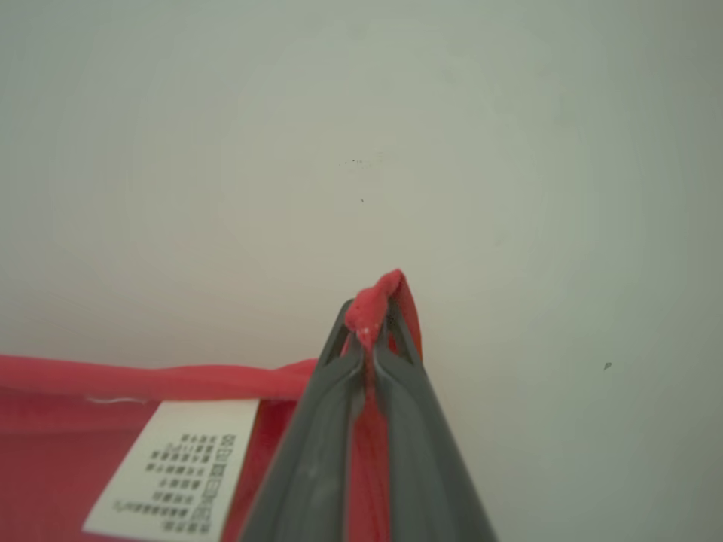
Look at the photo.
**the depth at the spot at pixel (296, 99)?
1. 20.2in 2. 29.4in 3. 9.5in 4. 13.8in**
3. 9.5in

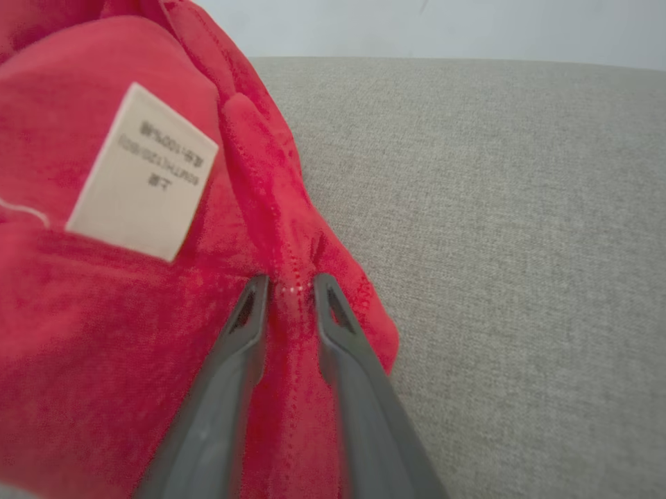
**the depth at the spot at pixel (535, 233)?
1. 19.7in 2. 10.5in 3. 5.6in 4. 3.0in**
3. 5.6in

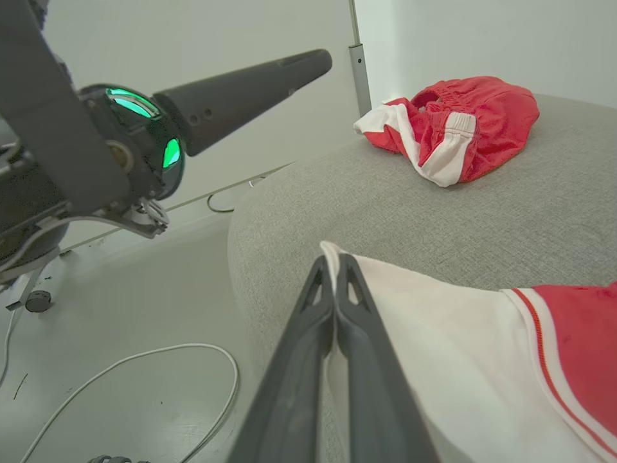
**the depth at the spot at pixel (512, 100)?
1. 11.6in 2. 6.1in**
1. 11.6in

